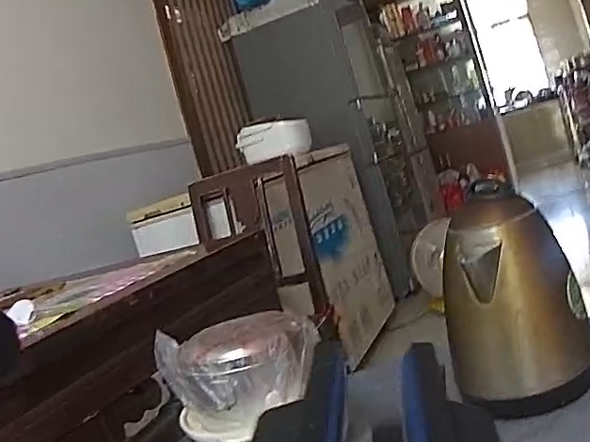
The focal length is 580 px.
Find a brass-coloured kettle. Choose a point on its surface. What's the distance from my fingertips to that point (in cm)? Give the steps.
Where the fingertips would meet: pixel (371, 366), depth ≈ 12.9 cm
Brass-coloured kettle: pixel (516, 313), depth ≈ 53.9 cm
Ahead = object depth - fingertip depth = 53.9 - 12.9 = 41.0 cm
Right of the fingertips ≈ 14.3 cm
Down from the fingertips ≈ 6.7 cm
Total distance = √(ahead² + right² + down²) = √(41.0² + 14.3² + 6.7²) = 43.9 cm
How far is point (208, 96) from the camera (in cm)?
290.8
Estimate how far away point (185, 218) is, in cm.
187.8
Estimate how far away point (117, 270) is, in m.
1.040
